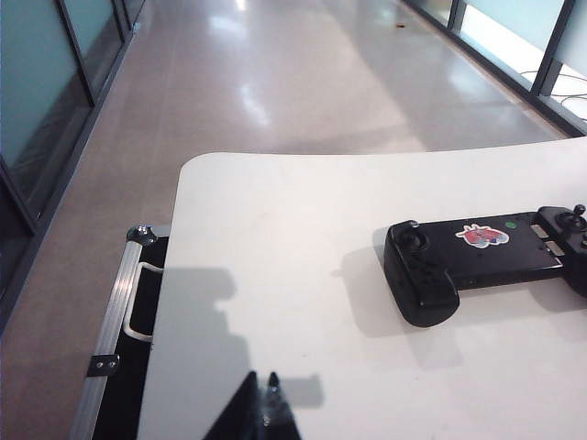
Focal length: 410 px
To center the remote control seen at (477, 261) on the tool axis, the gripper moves 0.174 m right and 0.147 m down.
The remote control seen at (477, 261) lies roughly 0.350 m from the fingertips.
